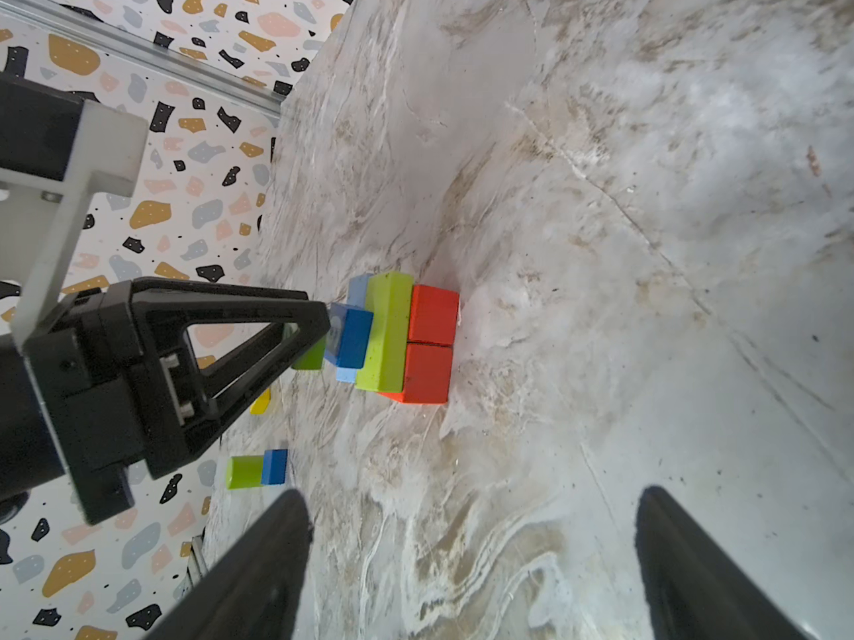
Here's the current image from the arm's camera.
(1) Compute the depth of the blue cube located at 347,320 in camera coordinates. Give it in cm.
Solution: 24.2 cm
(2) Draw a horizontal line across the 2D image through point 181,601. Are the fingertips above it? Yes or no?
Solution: Yes
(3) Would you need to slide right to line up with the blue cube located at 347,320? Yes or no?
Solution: No
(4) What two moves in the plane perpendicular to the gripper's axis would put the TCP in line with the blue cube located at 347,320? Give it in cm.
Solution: Left by 6.6 cm, down by 5.0 cm
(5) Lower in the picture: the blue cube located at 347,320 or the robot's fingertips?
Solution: The robot's fingertips
